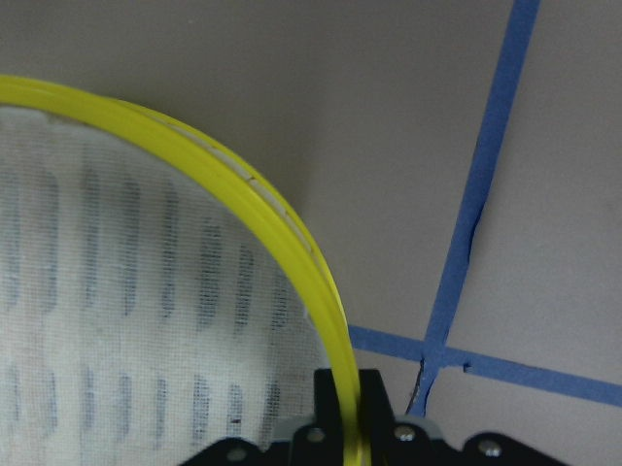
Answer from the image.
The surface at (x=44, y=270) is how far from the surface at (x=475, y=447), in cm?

14.6 centimetres.

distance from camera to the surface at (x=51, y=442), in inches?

6.7 inches.

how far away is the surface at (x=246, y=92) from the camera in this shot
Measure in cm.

17.6 centimetres.

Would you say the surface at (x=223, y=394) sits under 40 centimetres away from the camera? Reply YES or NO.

YES.

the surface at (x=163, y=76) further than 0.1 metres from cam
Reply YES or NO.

YES.

